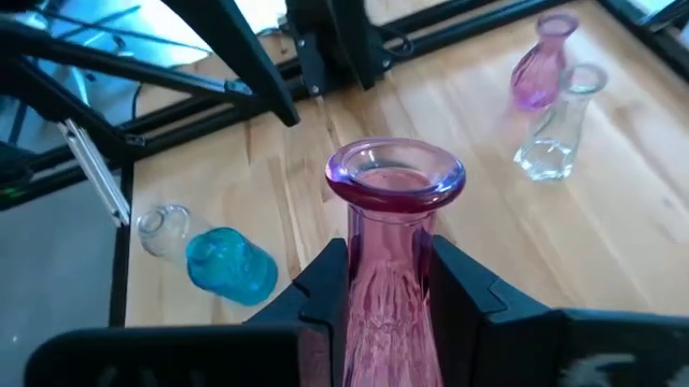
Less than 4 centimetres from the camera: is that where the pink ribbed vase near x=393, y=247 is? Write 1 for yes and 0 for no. 0
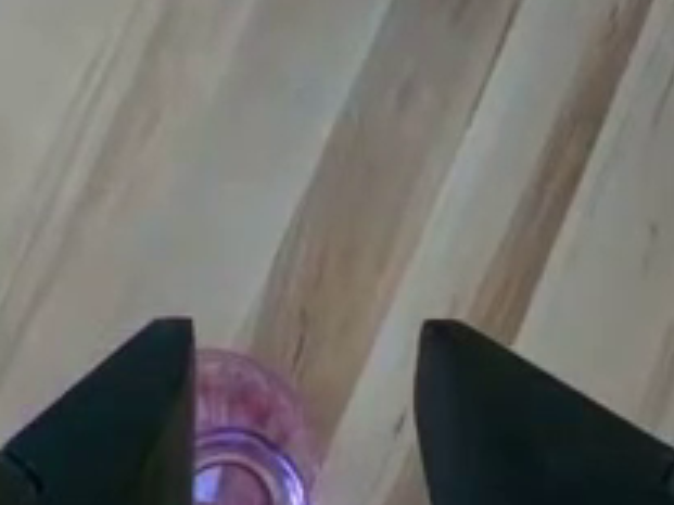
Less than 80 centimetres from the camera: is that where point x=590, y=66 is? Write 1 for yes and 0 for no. 1
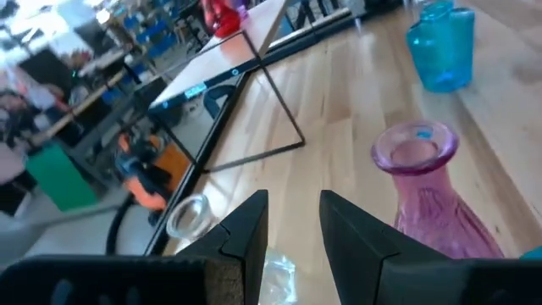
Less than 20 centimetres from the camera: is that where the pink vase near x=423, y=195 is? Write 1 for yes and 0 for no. 1
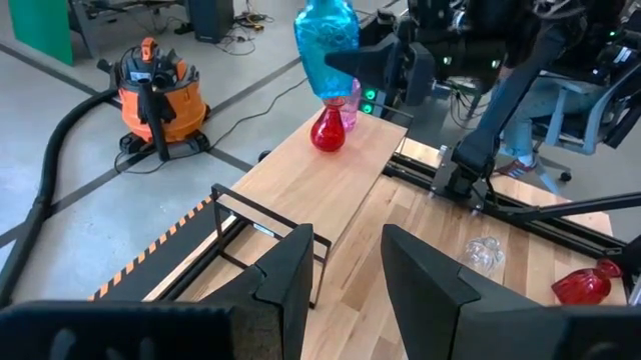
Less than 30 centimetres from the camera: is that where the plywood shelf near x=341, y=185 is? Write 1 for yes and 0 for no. 0
